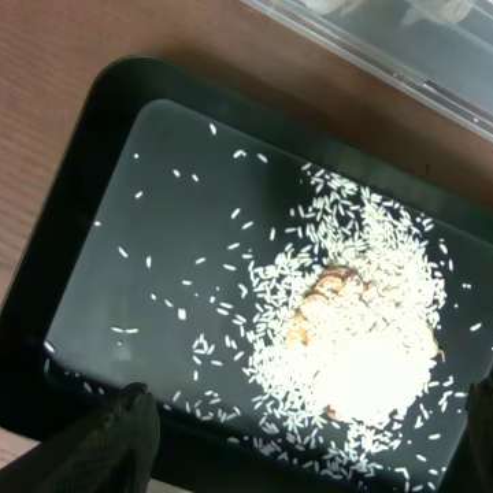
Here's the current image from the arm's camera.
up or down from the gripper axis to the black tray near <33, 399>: Down.
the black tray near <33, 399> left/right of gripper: Left.
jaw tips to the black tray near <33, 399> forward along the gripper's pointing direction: 0.102 m.
